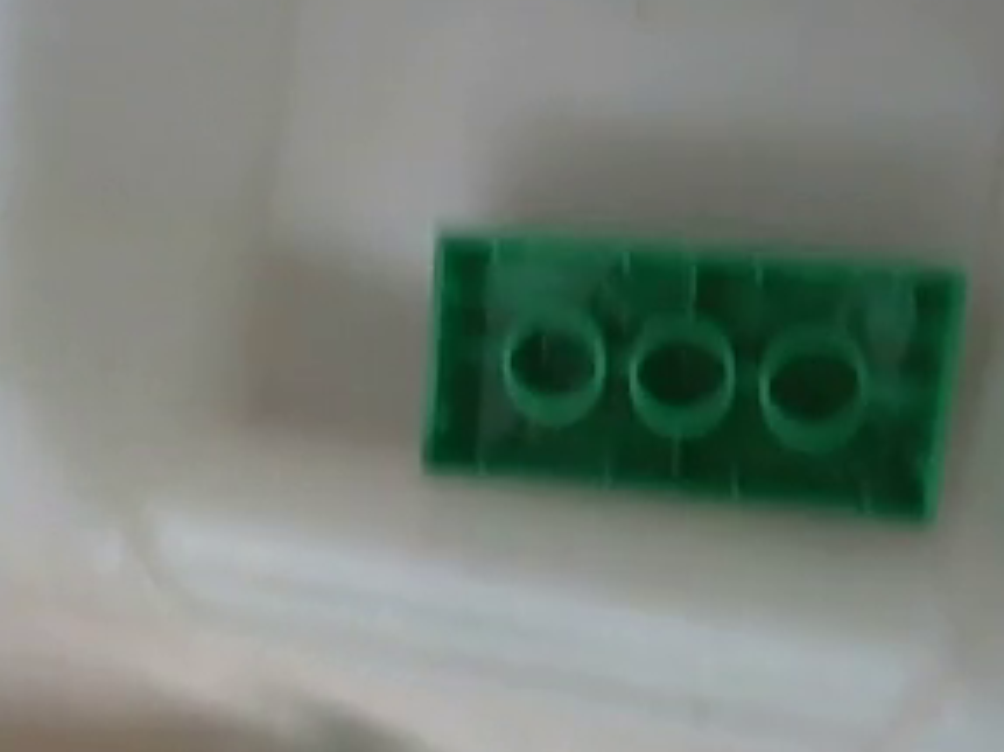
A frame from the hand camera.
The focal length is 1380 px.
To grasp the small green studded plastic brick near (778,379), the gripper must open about 29 mm.
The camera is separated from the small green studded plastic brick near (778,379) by 169 mm.
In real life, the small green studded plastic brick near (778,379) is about 63 mm long.
